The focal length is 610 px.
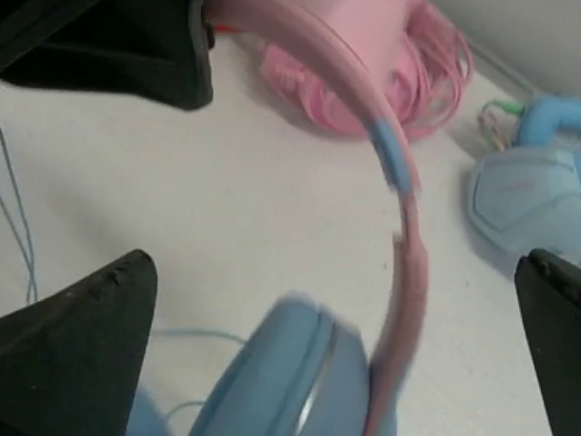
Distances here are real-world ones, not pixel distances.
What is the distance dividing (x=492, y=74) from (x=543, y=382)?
580mm

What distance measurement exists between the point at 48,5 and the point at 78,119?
401 mm

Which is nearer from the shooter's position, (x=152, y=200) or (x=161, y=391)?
(x=161, y=391)

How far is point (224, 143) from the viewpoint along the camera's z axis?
535 millimetres

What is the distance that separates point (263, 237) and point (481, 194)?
0.188m

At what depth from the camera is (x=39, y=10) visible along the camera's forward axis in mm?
142

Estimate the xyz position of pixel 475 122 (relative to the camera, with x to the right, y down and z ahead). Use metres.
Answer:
(0.186, -0.095, 0.593)

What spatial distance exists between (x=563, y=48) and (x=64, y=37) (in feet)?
1.948

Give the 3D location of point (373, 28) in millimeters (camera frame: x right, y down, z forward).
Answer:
(25, -58, 182)

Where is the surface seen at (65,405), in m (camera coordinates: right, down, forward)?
(-0.037, 0.031, 0.106)

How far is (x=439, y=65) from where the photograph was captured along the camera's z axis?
0.545 meters

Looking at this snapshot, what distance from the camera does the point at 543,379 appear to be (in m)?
0.131

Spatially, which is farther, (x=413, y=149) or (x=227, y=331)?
(x=413, y=149)

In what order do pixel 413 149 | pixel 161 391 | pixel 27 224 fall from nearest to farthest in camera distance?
pixel 161 391, pixel 27 224, pixel 413 149

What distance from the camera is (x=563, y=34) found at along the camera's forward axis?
61.1cm

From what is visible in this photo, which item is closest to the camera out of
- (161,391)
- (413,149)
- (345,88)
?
(345,88)

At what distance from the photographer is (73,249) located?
0.471m

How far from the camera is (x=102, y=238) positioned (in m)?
0.479

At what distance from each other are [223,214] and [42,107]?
0.585 ft

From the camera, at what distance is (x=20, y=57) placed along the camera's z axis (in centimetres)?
17.1

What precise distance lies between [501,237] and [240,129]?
24.4 cm

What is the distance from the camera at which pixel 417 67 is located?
1.638ft

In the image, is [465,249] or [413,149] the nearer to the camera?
[465,249]
